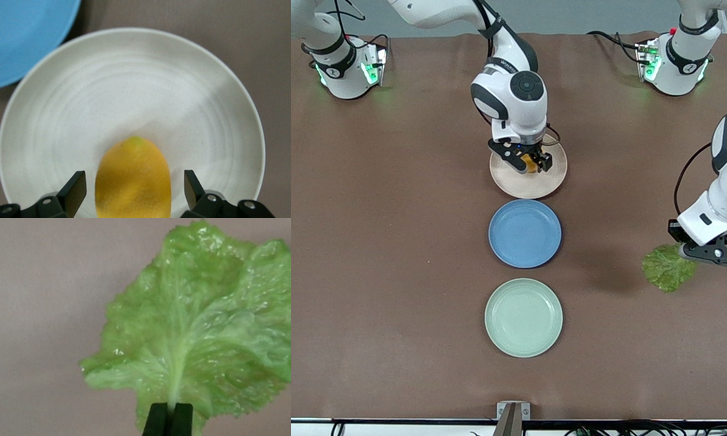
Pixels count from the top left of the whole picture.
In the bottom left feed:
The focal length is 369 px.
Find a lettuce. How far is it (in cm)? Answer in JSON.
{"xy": [209, 328], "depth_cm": 16.7}
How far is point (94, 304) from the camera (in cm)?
35.9
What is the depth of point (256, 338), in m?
0.169
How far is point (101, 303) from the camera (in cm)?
35.9
